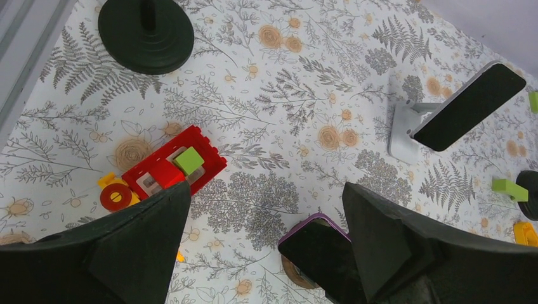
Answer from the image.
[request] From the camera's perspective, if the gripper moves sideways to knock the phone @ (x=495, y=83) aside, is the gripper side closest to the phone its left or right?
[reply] right
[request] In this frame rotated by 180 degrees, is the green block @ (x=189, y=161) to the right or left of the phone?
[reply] right
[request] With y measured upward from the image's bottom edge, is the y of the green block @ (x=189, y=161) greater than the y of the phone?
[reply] no
